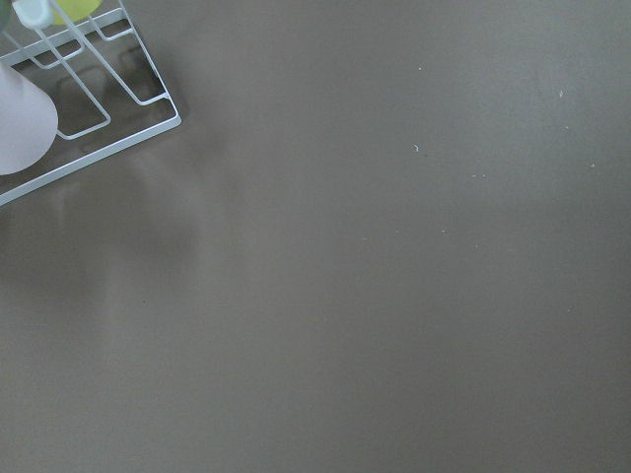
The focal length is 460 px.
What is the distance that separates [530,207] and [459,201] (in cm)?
6.9

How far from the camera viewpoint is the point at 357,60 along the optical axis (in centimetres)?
46.2

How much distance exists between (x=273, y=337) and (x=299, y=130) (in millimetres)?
196

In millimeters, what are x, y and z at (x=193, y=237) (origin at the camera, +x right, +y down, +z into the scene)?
(-110, -1, 413)

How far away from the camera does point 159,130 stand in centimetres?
42.8

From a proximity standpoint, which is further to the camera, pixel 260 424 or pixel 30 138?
pixel 260 424

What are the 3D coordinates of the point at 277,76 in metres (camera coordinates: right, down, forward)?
(-0.038, -0.161, 0.453)

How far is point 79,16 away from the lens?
36.4 cm

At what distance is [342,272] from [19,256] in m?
0.285

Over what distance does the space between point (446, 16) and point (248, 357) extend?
1.301 ft

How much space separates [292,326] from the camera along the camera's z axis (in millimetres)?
400

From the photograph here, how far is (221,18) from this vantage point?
464 mm

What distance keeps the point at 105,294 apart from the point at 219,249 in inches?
4.09

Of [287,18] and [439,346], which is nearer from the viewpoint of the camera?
[439,346]

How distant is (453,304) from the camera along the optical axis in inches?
16.23

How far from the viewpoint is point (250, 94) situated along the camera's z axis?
44.8 cm

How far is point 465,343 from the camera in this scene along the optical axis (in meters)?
0.405

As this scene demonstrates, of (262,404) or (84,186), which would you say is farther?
(84,186)

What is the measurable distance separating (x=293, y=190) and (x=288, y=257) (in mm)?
64

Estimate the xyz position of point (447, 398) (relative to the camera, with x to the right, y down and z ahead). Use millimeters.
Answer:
(113, 137, 394)

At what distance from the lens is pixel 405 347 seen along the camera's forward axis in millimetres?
402

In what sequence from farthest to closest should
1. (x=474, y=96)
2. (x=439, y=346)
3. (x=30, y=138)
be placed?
(x=474, y=96), (x=439, y=346), (x=30, y=138)

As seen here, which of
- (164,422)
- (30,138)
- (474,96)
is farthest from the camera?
(474,96)
